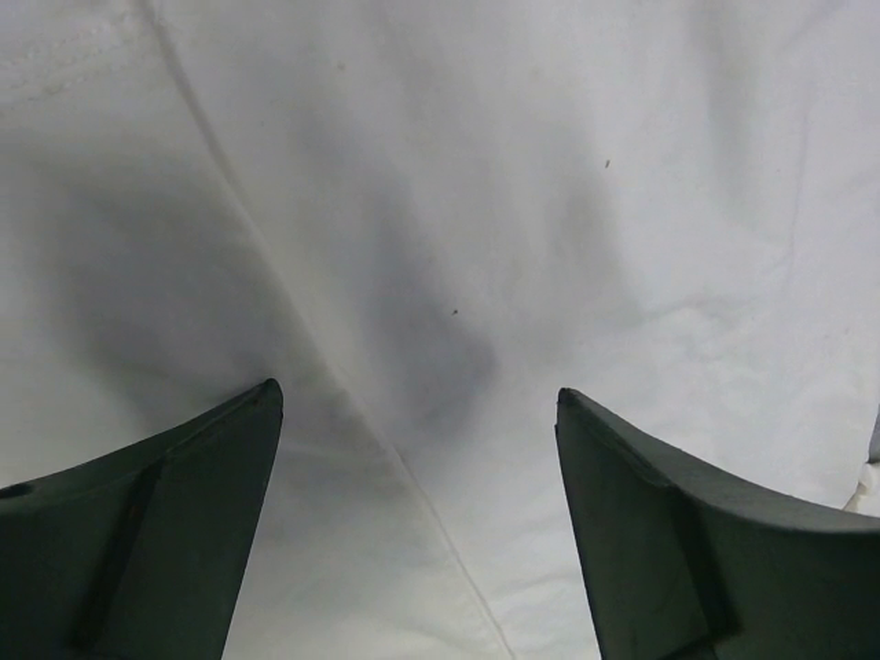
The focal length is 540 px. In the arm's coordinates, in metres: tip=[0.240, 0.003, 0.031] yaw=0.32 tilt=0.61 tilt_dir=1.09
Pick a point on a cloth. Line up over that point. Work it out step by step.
Cloth: at (435, 213)
Going straight down, the gripper lands at: (387, 361)
Gap right in the image: about 0.015 m
Gap up in the image: about 0.045 m
Image right, in the arm's axes = (cos(yaw), sin(yaw)) = (cos(0.32), sin(0.32)) = (0.949, 0.315)
Image up, in the arm's axes = (-sin(yaw), cos(yaw)) = (-0.315, 0.949)
Move = gap right * image right + gap up * image up = 0.015 * (0.949, 0.315) + 0.045 * (-0.315, 0.949) = (0.000, 0.047) m
Goal = tip + move = (0.240, 0.003) + (0.000, 0.047) = (0.240, 0.050) m
Distance to move = sqrt(0.000^2 + 0.047^2) = 0.047 m
Lined up before moving (within 0.02 m)? 0.047 >= 0.02, so no
